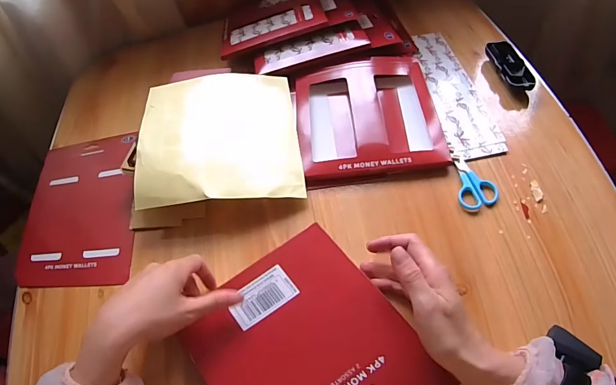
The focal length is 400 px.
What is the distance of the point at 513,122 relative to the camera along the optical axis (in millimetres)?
522

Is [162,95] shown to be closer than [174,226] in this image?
No

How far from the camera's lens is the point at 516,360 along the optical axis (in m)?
0.294

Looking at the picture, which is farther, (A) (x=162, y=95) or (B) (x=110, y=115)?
(B) (x=110, y=115)

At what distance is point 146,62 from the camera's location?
2.285ft

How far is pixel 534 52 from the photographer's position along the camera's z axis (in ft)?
2.831

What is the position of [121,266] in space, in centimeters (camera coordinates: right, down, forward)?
(-23.3, 9.8, 46.0)

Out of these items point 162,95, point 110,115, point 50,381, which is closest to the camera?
point 50,381

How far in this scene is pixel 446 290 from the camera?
0.321 m

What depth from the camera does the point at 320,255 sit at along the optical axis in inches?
16.67

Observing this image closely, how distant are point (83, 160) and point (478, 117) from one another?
24.10 inches

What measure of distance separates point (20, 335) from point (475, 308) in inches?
22.04

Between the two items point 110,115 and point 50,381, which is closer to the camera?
point 50,381

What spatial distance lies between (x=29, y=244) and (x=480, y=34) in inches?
33.09

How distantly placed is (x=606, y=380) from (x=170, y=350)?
44.1 centimetres

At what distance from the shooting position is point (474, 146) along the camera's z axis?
1.649 ft

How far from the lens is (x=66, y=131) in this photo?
608mm

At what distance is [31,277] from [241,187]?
0.330 m

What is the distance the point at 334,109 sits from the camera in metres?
0.567

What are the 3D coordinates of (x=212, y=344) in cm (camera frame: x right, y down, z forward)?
(-9.6, 15.9, 38.3)

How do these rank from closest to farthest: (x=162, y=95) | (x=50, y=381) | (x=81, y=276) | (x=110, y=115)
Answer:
(x=50, y=381) < (x=81, y=276) < (x=162, y=95) < (x=110, y=115)

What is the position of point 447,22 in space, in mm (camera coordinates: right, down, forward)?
(273, -318, 680)

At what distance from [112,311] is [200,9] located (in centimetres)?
62.5
